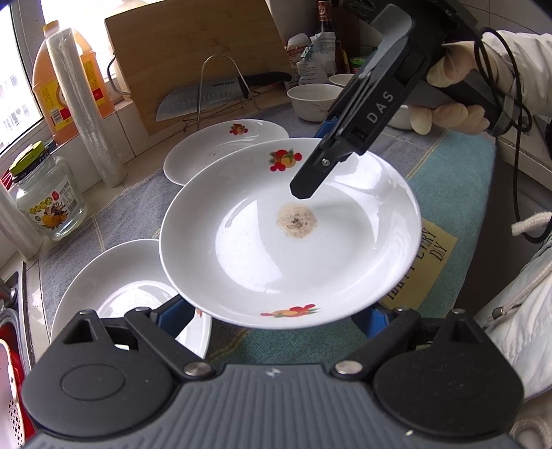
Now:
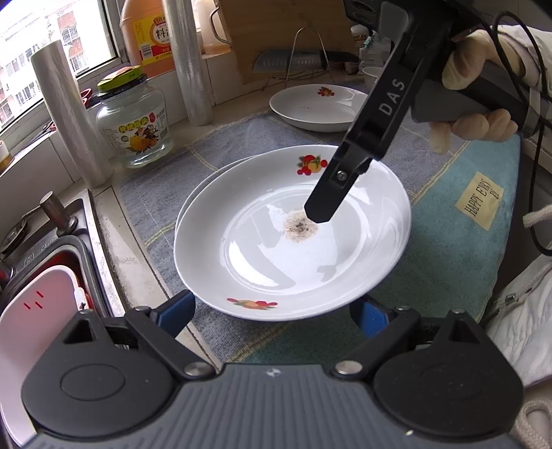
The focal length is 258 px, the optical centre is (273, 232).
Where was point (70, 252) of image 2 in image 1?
[11, 324]
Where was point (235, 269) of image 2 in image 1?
hidden
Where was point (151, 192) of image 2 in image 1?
[59, 272]
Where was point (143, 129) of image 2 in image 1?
[49, 208]
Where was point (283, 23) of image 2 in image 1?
[190, 55]
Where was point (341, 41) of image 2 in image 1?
[267, 61]
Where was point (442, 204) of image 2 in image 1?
hidden
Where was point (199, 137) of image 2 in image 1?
[107, 203]
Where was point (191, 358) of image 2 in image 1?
on the gripper
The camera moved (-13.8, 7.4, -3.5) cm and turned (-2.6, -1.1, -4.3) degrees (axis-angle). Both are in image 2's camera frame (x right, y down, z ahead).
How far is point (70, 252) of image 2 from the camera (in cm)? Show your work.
Same point in image 1: (11, 324)
Lens distortion: too large to triangulate
Depth ≈ 26.3 cm
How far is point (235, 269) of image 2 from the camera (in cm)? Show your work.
Same point in image 1: hidden, so can't triangulate
Depth ≈ 18.6 cm
